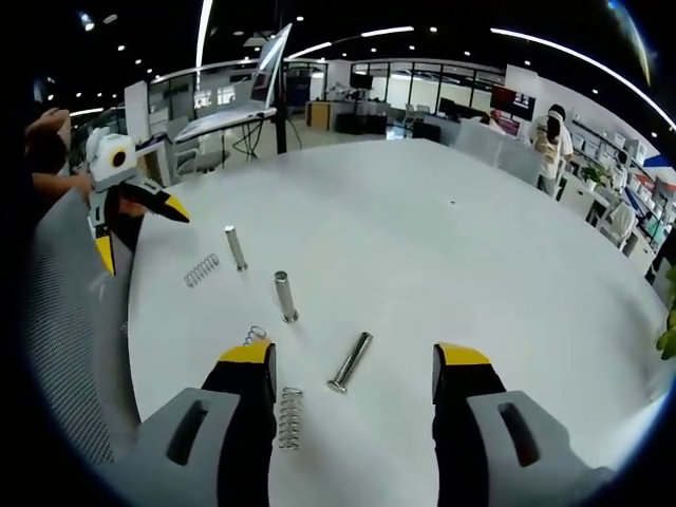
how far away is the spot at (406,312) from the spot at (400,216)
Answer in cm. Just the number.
19.6
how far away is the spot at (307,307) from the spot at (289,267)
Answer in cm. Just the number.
6.3
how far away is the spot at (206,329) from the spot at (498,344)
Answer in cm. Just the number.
30.1
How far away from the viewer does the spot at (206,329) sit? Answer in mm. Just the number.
182
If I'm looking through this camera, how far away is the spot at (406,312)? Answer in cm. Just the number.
21.7
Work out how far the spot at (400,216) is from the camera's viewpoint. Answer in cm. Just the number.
36.9
